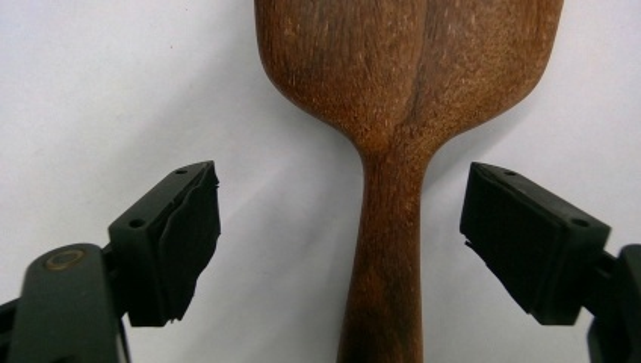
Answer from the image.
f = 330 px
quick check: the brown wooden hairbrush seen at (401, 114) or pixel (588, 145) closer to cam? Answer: the brown wooden hairbrush seen at (401, 114)
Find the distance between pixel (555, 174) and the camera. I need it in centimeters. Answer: approx. 12.2 cm
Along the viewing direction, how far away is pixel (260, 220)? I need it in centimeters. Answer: approx. 12.5 cm
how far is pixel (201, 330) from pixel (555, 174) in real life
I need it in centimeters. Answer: approx. 14.8 cm
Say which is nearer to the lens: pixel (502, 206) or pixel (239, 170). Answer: pixel (502, 206)
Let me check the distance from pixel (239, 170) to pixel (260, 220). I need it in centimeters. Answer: approx. 2.0 cm
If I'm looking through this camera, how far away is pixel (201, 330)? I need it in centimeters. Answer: approx. 12.8 cm
